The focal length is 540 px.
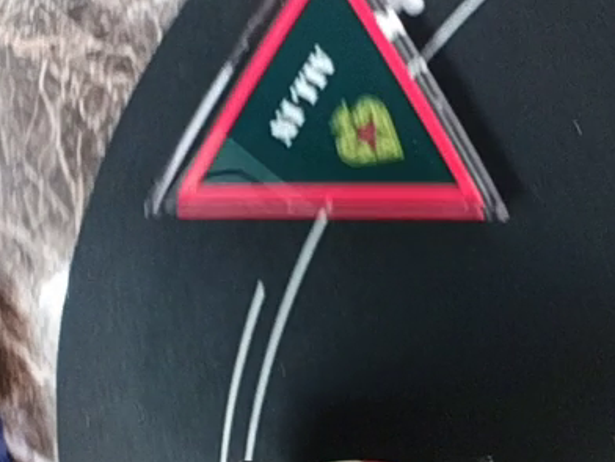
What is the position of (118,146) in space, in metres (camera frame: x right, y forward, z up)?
(-0.042, 0.114, 0.018)

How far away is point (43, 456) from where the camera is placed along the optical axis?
0.125 m

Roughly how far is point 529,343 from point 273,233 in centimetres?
5.8

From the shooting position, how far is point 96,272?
0.116 meters

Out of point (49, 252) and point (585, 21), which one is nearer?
point (585, 21)

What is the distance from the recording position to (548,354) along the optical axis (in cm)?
10.3

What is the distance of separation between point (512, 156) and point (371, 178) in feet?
0.096

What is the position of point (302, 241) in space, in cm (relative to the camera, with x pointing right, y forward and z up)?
(-0.1, 10.9, -0.2)

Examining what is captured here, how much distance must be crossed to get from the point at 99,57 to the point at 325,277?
7.3cm

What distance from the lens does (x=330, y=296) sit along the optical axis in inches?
4.28

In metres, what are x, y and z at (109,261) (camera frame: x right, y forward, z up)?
(-0.045, 0.116, -0.007)

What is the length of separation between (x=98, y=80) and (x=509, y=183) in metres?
0.094

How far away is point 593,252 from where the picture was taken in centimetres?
10.0

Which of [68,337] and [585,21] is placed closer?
[585,21]

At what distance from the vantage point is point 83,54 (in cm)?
11.7

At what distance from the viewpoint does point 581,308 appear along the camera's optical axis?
101mm

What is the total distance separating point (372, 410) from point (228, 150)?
0.202 feet

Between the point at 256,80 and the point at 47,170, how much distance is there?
5.7 cm

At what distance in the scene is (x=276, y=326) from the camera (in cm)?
11.1

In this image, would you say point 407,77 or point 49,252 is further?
point 49,252

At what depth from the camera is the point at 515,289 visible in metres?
0.103
